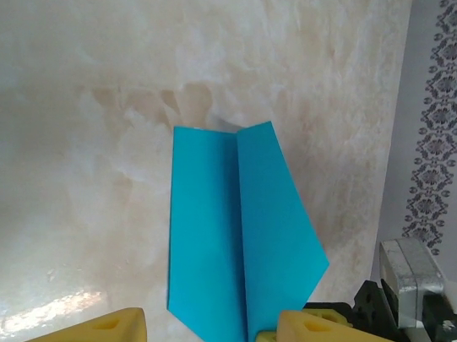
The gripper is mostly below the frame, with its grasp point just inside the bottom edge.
The whole paper plane seen at (239,252) — depth?
[1] 18 inches
[2] 9 inches
[3] 25 inches
[4] 13 inches
[2] 9 inches

So is the whole paper plane seen at (239,252) left of the fingers, or right of them?
[1] left
[2] right
[2] right

